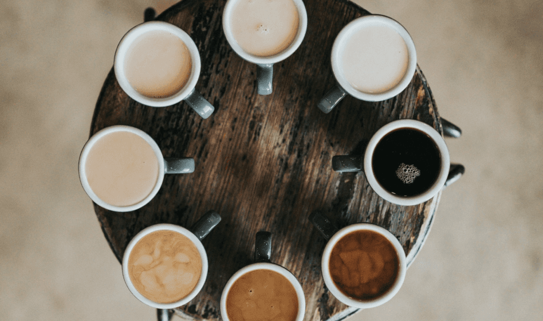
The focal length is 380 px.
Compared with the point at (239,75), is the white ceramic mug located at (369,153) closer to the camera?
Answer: yes
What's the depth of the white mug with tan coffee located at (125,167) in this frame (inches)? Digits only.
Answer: 15.6
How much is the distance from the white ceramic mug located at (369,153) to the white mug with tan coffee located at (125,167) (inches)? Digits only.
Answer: 9.8
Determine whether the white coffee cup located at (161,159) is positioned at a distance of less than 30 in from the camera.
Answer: yes
